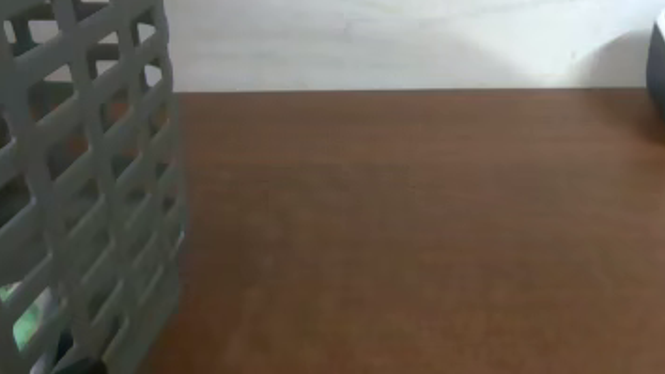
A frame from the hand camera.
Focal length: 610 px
The image puts the point at (36, 124) at a depth of 21.0 centimetres.
The distance separating the point at (609, 249) and the point at (493, 241) is roughly 7.4 centimetres.
Between the point at (493, 241) and the point at (479, 111), the one that lies farther from the camera is the point at (479, 111).
Measured point to point, the point at (479, 111) and the point at (21, 275) are 42.7 centimetres apart.
Between the point at (609, 249) and the point at (21, 275), the more distant from the lens is the point at (609, 249).
In this image, the depth of the point at (389, 363) is roughly 31.4 centimetres.
Straight-line distance, the point at (36, 124) to the point at (389, 363): 19.6 centimetres.
